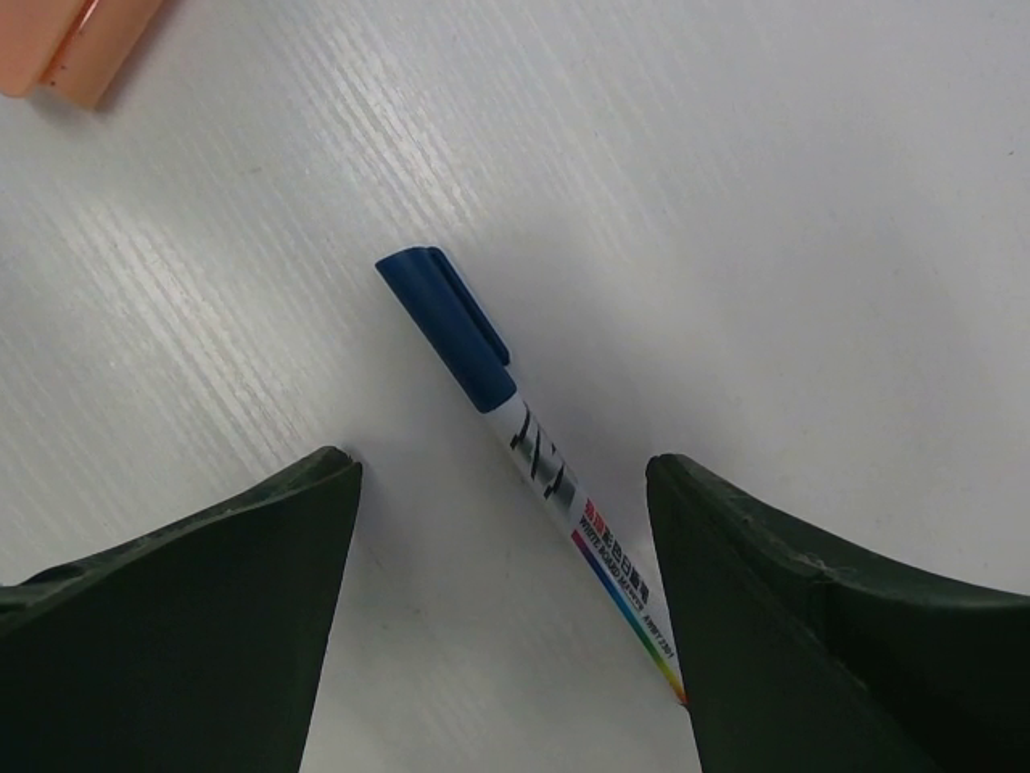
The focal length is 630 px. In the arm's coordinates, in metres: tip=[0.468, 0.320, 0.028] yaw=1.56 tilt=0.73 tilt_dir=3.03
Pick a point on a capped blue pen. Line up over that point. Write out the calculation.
Capped blue pen: pixel (539, 459)
Going straight down, the gripper lands at: (498, 452)
Gap right in the picture ≈ 0.009 m
Gap up in the picture ≈ 0.000 m
Picture right, in the arm's axes = (cos(yaw), sin(yaw)) = (cos(1.56), sin(1.56)) = (0.011, 1.000)
Picture up, in the arm's axes = (-sin(yaw), cos(yaw)) = (-1.000, 0.011)
Move = gap right × picture right + gap up × picture up = 0.009 × (0.011, 1.000) + 0.000 × (-1.000, 0.011) = (0.000, 0.009) m
Target = tip + move = (0.468, 0.320) + (0.000, 0.009) = (0.468, 0.329) m
Distance to move = √(0.000² + 0.009²) = 0.009 m
Lined up before moving (within 0.02 m)? 0.009 < 0.02, so yes
